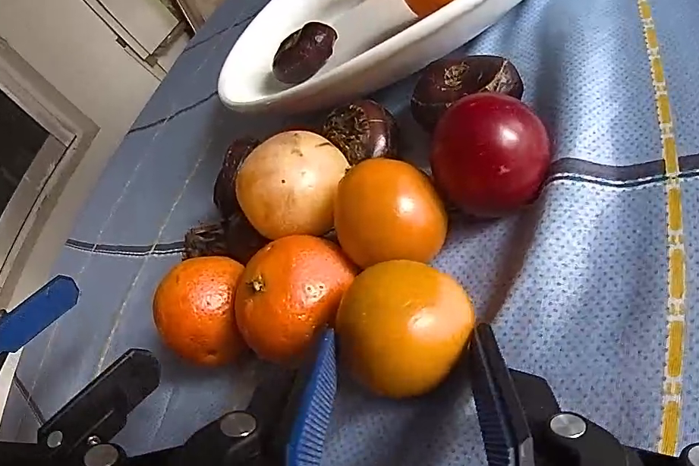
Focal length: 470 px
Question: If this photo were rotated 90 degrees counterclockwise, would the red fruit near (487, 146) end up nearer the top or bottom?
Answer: top

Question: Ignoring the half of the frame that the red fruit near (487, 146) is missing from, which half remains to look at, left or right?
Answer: right

